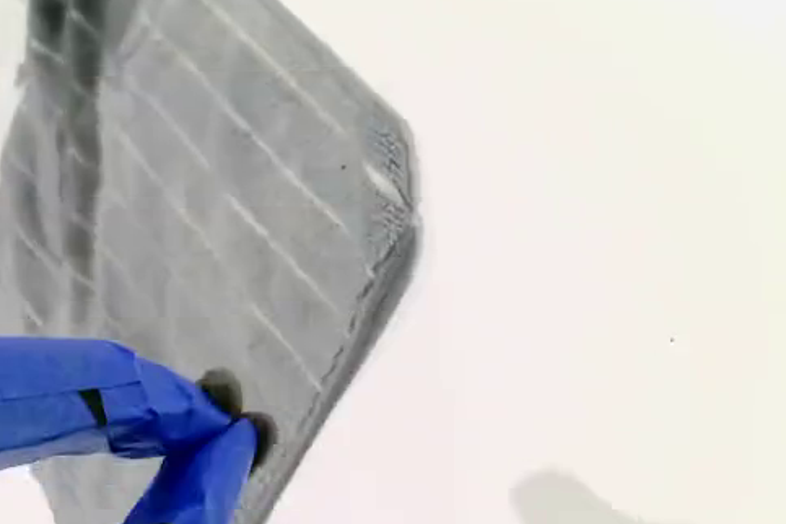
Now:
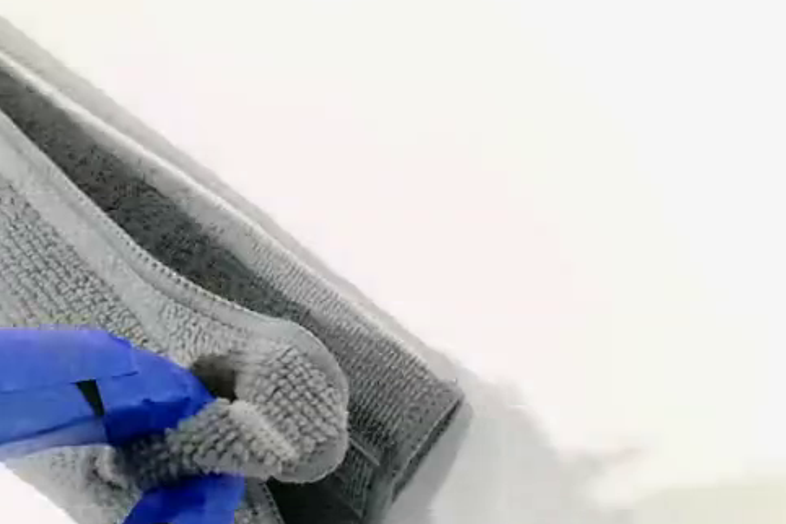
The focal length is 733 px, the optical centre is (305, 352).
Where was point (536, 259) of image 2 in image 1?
[462, 419]
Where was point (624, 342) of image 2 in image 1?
[504, 486]
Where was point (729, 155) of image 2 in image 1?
[572, 381]
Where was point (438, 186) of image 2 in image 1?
[415, 358]
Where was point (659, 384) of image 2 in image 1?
[522, 520]
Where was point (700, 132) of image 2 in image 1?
[558, 362]
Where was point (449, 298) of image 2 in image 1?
[412, 432]
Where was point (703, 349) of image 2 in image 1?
[548, 502]
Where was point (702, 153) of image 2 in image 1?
[557, 376]
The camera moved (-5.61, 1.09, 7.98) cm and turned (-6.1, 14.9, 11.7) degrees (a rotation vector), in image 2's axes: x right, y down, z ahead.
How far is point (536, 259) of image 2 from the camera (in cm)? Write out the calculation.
Same point in image 1: (462, 419)
Lens distortion: small
Without the rotation = (462, 419) rotated by (6.1, -14.9, -11.7) degrees = (272, 327)
Disparity in x = 272 − 536 = -264 px
Pixels from centre = 272 − 305 = -33 px
Depth = (focal length × move right − pixels from centre × move ahead) ÷ disparity = (733 × (-5.61) − (-33) × 7.98) ÷ (-264) = (-4112.13 − (-263.34)) ÷ (-264) = -3848.79 ÷ (-264) = 14.6 cm
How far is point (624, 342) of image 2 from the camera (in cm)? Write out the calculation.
Same point in image 1: (504, 486)
Lens distortion: small
Without the rotation = (504, 486) rotated by (6.1, -14.9, -11.7) degrees = (323, 381)
Disparity in x = 323 − 624 = -301 px
Pixels from centre = 323 − 305 = 18 px
Depth = (focal length × move right − pixels from centre × move ahead) ÷ disparity = (733 × (-5.61) − 18 × 7.98) ÷ (-301) = (-4112.13 − 143.64) ÷ (-301) = -4255.77 ÷ (-301) = 14.1 cm
